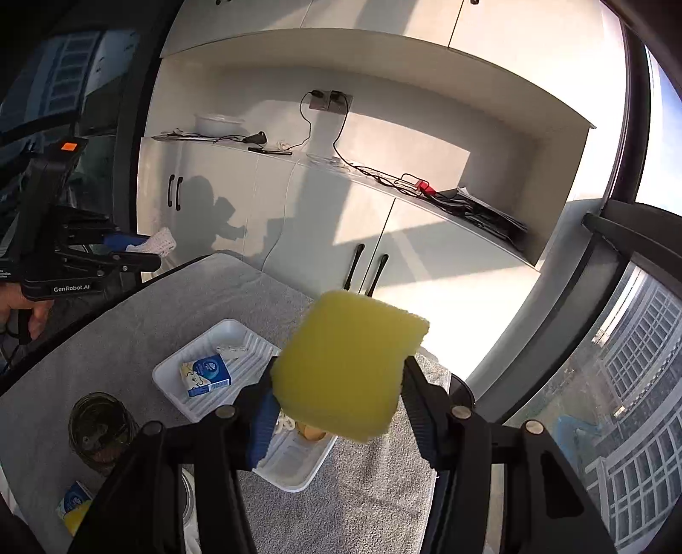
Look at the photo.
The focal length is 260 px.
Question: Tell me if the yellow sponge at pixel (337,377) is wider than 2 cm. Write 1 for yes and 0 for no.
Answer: 1

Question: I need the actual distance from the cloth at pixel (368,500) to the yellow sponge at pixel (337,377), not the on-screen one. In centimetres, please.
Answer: Approximately 30.9 cm

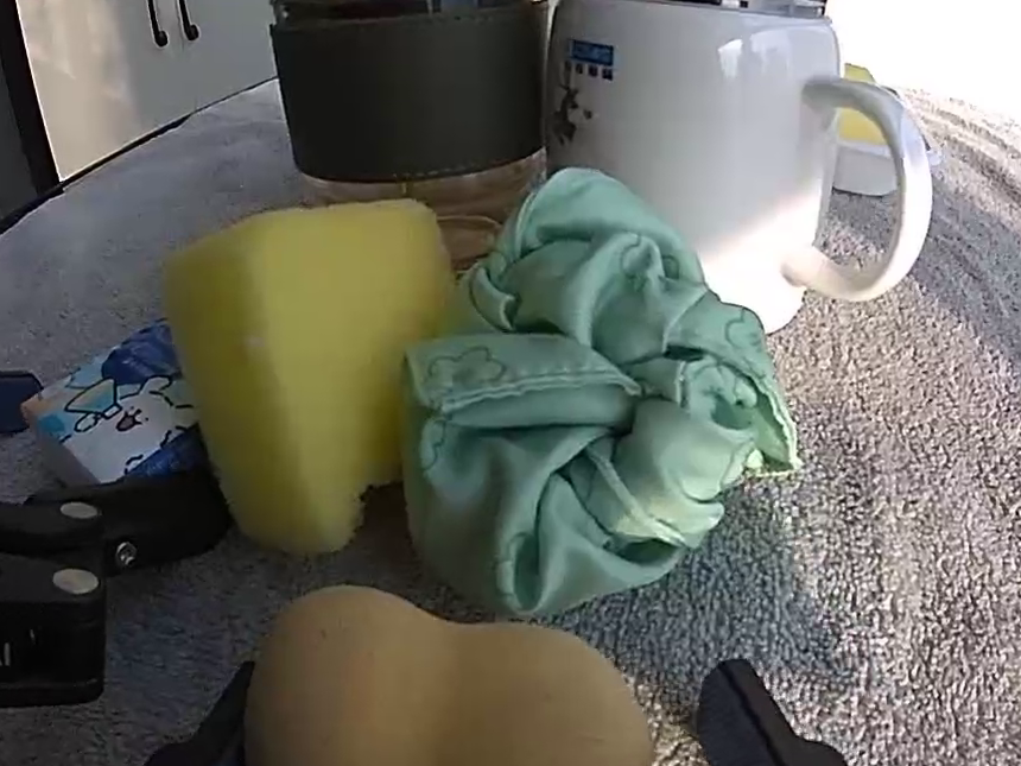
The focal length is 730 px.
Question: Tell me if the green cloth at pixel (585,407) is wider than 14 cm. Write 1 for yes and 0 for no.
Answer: 0

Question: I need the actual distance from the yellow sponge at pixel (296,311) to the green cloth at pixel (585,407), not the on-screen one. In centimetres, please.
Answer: Approximately 5.2 cm

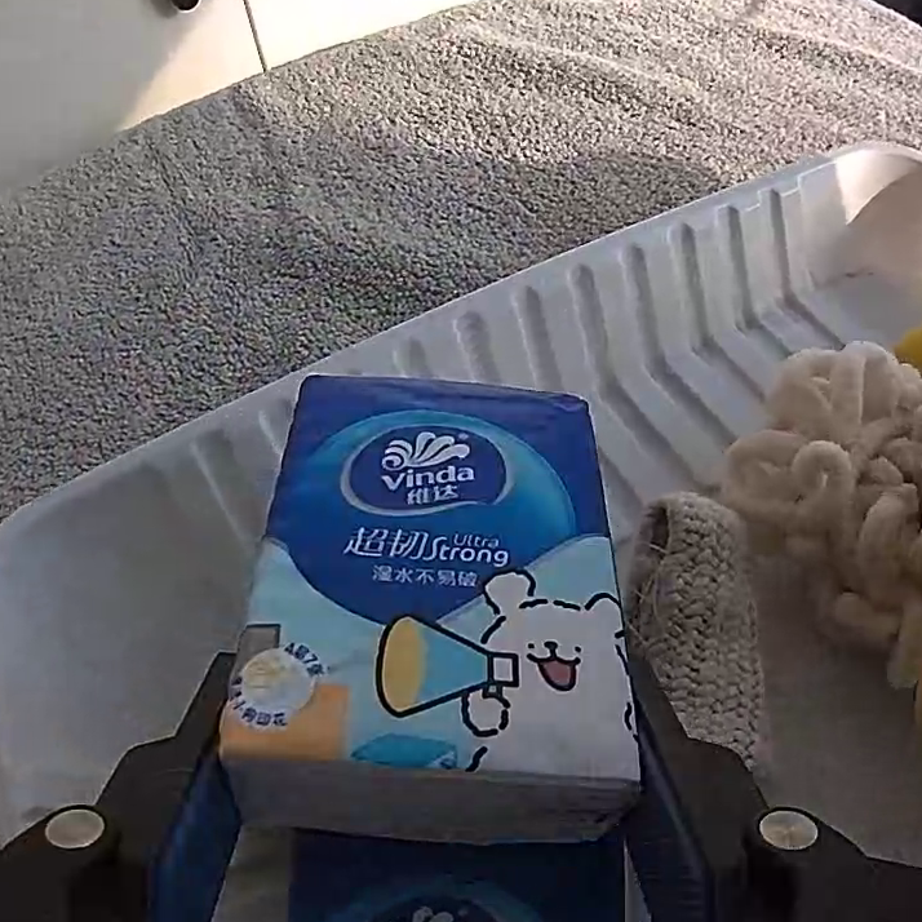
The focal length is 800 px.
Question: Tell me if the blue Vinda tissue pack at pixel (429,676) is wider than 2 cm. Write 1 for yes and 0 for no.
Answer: 1

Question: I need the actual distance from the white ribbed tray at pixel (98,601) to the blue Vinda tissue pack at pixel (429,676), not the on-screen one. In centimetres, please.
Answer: Approximately 9.2 cm

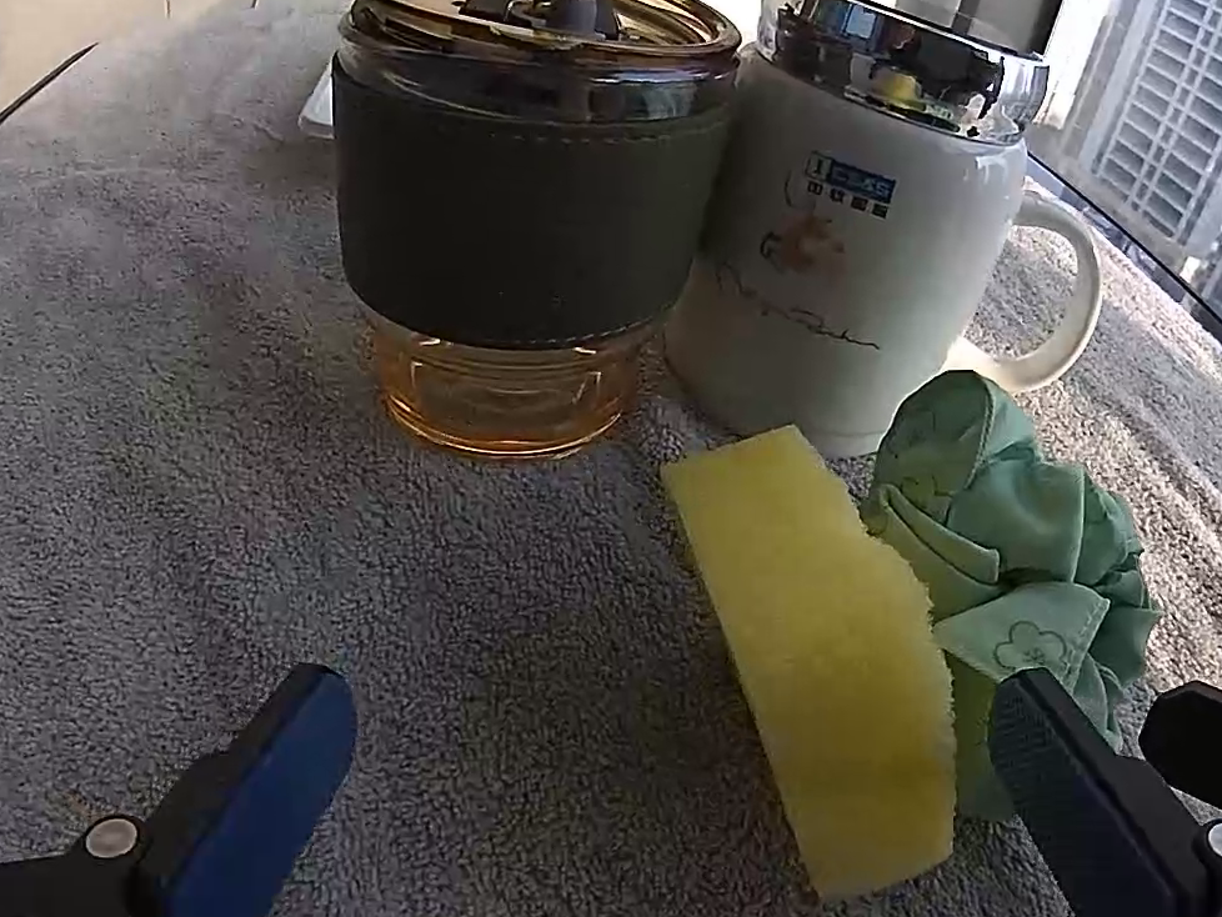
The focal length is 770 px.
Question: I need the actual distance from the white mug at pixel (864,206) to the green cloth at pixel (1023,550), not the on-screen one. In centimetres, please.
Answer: Approximately 8.3 cm

